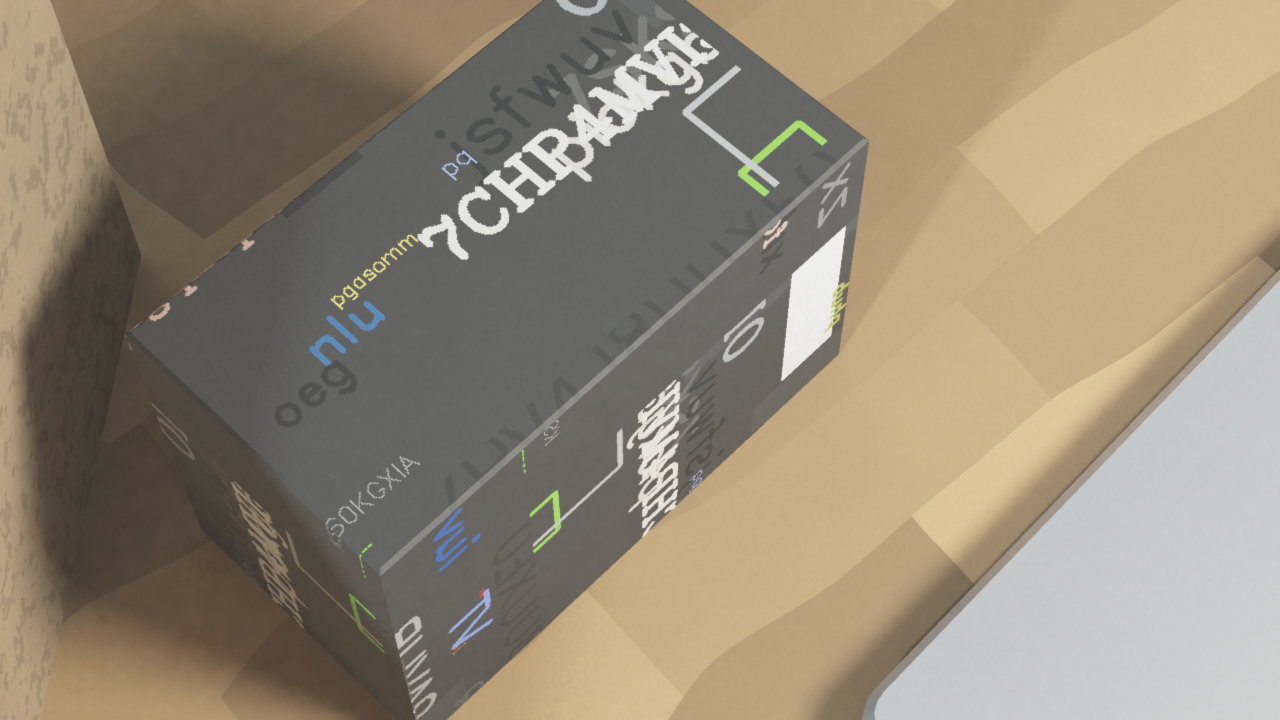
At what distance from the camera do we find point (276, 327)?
40.3cm

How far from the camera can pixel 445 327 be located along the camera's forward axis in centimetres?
40.3

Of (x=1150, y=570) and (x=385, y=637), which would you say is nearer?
(x=385, y=637)

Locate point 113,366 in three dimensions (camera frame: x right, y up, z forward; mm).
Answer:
(-110, -1, 488)

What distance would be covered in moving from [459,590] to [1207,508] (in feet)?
0.499

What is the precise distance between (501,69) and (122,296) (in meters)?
0.111

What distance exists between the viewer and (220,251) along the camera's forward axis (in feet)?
1.657

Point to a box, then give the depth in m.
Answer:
[508,336], 0.402 m

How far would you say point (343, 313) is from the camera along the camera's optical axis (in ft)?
1.327

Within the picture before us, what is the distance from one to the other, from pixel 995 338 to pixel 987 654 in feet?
0.255

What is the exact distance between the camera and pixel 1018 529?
0.472m

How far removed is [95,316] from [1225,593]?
0.230 meters

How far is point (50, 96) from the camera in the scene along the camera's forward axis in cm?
43.2

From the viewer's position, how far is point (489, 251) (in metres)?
0.411

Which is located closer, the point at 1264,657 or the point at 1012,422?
the point at 1264,657

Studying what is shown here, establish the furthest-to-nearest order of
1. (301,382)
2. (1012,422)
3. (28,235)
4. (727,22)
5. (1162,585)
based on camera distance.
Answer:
(727,22)
(1012,422)
(1162,585)
(28,235)
(301,382)

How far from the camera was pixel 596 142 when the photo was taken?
1.384 ft

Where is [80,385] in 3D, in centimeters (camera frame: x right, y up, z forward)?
(-11.1, -0.5, 46.5)
